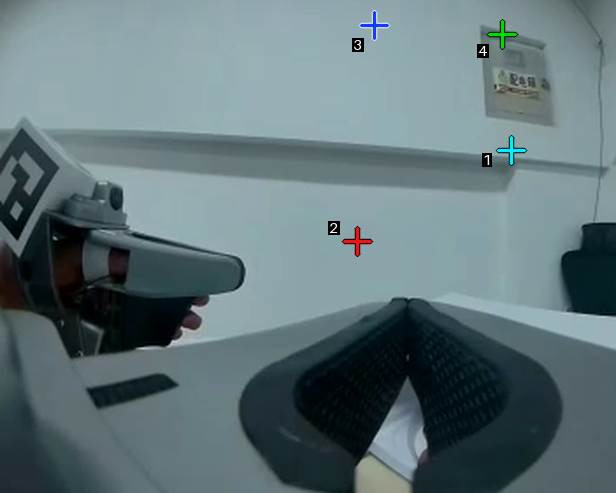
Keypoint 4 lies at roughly 33.4 inches from the camera.
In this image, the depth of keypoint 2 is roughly 48.1 inches.
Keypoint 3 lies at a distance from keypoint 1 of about 36.6 inches.
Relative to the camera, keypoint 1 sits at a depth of 36.2 inches.
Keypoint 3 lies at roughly 37.7 inches from the camera.
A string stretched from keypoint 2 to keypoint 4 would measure 55.3 inches.
